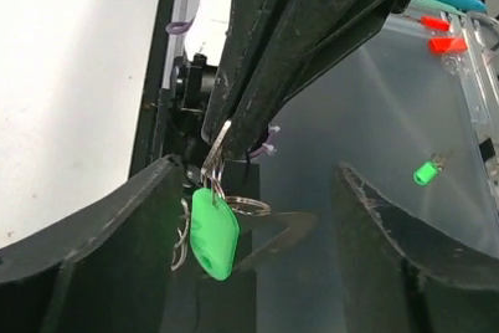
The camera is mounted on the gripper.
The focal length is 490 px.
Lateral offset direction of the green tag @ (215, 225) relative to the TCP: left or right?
left
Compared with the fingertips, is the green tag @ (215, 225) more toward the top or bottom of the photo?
bottom
